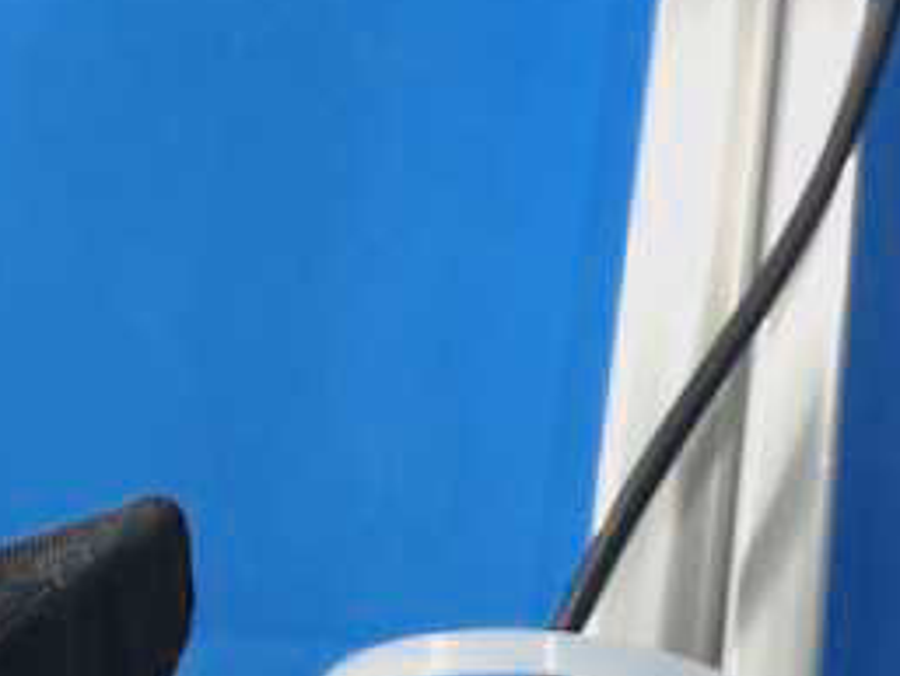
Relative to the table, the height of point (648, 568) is 28 mm.
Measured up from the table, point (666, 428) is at 31 mm.
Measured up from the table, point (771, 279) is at 29 mm.
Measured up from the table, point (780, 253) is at 29 mm.
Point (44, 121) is 0 mm above the table.
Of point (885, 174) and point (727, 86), point (727, 86) is higher.
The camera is 282 mm above the table.
